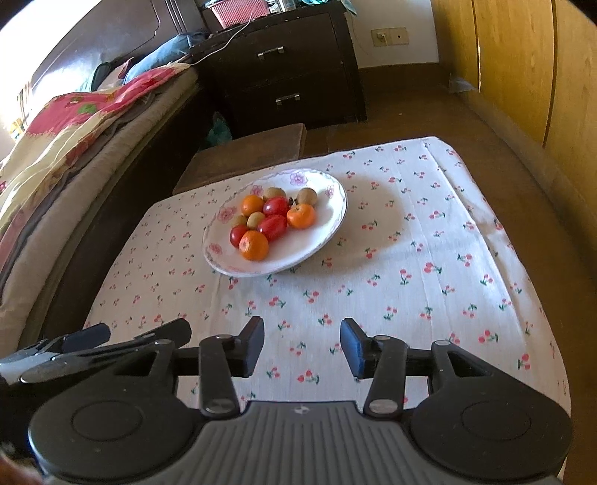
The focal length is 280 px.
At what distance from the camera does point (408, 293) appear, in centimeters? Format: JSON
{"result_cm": 24.6}
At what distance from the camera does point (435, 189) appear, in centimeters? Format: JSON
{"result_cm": 31.6}
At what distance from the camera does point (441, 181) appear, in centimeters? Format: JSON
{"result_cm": 32.1}
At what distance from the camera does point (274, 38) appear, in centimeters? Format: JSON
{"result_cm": 71.5}
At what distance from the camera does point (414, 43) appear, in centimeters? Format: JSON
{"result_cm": 94.9}
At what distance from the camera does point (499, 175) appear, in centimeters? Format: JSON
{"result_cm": 63.6}
